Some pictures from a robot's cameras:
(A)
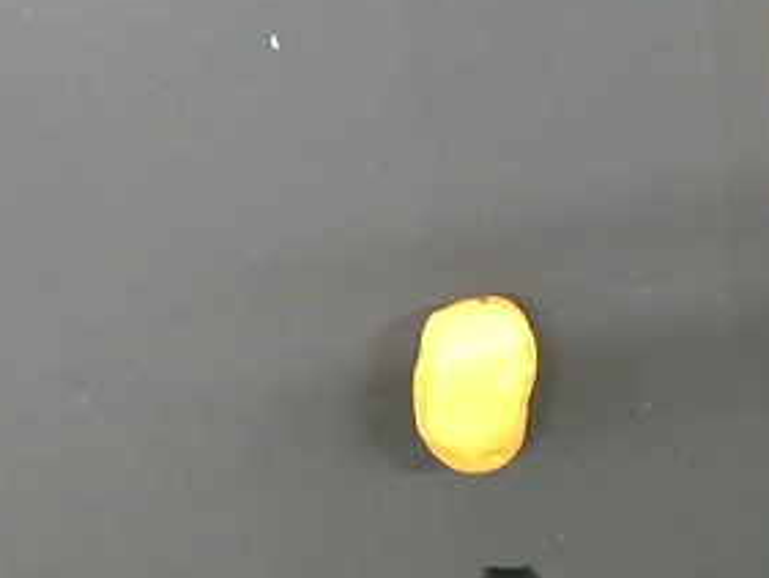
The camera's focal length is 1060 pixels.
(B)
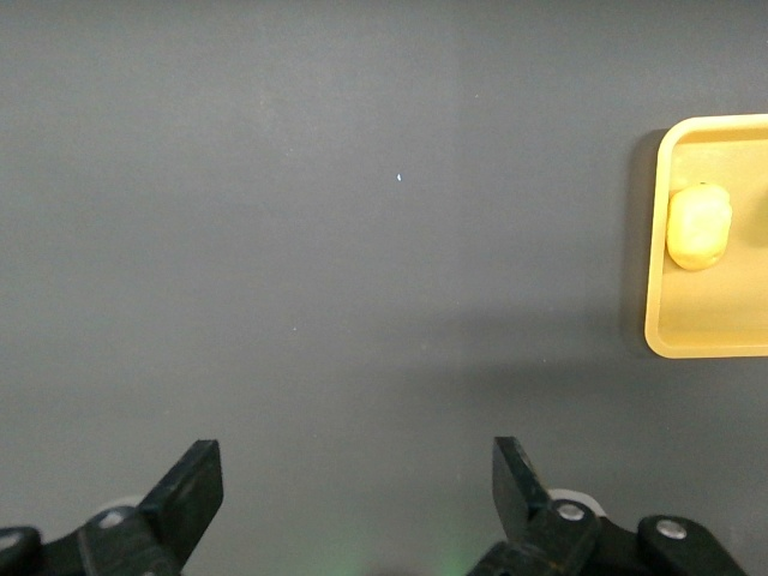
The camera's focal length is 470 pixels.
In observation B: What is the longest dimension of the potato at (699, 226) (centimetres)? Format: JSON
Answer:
{"answer_cm": 9.3}
